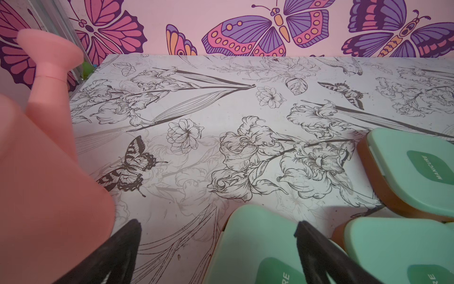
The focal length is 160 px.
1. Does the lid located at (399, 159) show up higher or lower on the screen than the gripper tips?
higher
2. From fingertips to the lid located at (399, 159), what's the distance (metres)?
0.239 metres
